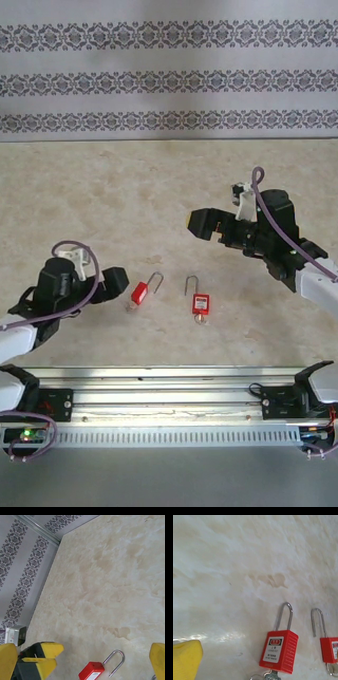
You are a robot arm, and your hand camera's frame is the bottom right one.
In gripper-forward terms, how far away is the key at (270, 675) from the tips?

3.0 cm.

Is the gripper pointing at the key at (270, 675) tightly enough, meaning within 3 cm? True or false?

False.

